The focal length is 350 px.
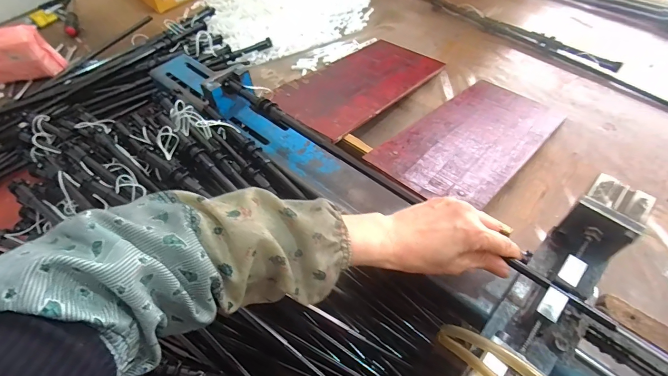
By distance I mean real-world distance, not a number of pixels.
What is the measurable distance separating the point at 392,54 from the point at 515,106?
0.28m

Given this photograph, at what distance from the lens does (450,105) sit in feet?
2.06

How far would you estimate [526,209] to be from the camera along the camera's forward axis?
520mm

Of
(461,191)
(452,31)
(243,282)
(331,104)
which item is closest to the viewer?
(243,282)

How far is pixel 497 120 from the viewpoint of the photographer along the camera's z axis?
1.977 feet

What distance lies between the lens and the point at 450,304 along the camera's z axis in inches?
15.94

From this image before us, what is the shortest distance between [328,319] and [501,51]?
68.7cm

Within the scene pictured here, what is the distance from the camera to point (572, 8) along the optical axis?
807 mm

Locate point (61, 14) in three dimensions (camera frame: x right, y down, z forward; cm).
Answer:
(-80.9, -51.6, 103.9)

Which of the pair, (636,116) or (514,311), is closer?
(514,311)

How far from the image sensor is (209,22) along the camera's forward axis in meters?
0.89

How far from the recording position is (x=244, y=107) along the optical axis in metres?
0.56

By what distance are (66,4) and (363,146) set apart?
114.0cm

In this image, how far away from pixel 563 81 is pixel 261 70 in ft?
2.06

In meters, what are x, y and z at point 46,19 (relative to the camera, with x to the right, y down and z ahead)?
(-0.844, -0.493, 1.028)

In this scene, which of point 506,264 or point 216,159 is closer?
point 506,264

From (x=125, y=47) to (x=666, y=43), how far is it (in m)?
1.23

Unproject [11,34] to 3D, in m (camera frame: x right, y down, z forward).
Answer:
(-0.714, -0.339, 0.776)

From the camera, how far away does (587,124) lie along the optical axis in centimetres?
61.9

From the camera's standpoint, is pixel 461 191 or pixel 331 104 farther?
pixel 331 104

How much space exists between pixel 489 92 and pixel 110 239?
2.222 feet

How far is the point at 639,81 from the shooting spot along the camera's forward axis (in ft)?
2.22

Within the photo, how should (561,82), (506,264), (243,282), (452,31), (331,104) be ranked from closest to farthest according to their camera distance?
(243,282) → (506,264) → (331,104) → (561,82) → (452,31)
